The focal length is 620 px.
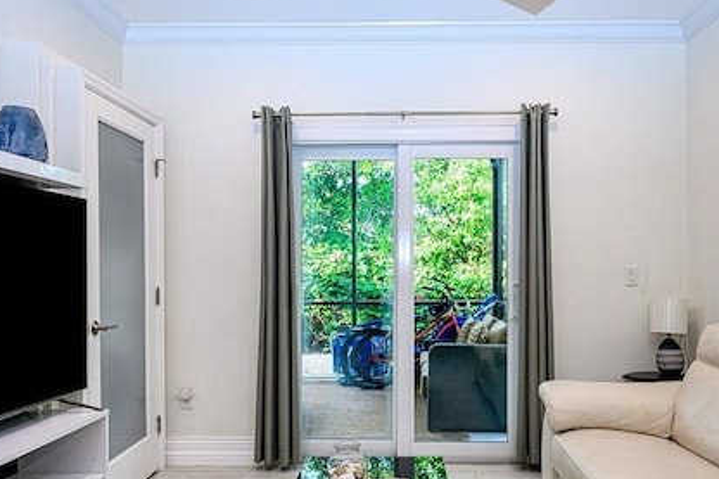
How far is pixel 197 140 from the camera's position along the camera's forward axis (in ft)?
13.2

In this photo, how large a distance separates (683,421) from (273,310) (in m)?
2.31

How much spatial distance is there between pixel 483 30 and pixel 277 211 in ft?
5.58

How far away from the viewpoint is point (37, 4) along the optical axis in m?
3.20

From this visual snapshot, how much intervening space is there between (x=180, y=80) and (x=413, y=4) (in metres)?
1.55

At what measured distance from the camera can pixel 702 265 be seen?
11.6ft

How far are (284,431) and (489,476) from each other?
127 centimetres

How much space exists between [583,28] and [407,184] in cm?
145

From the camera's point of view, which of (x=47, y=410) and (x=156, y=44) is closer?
(x=47, y=410)

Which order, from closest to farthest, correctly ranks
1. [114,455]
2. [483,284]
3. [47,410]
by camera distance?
[47,410] < [114,455] < [483,284]

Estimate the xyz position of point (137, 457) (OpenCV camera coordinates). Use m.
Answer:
(-1.25, 1.24, 3.51)

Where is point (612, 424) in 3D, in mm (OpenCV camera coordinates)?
(1223, 893, 2850)

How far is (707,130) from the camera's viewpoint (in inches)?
139

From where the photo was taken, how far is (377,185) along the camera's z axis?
4.00 metres

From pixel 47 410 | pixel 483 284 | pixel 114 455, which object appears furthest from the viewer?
pixel 483 284

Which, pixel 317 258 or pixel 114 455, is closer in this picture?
pixel 114 455

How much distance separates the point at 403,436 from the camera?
12.7 ft

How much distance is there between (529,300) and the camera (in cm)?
367

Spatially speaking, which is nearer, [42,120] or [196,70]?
[42,120]

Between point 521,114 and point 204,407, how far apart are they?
2.71 metres

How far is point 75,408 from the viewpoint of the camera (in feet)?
9.01

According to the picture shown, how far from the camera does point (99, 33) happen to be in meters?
3.78

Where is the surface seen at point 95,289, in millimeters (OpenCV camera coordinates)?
(-1253, 245, 3028)
